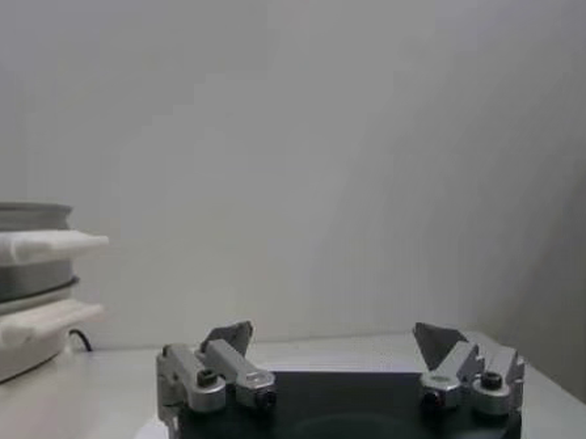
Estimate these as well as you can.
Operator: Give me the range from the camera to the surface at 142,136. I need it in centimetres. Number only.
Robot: 69.8
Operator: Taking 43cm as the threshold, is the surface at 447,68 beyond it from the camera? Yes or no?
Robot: yes
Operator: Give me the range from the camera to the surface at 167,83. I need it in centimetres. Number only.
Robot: 69.0
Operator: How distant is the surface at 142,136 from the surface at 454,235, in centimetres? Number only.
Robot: 52.5
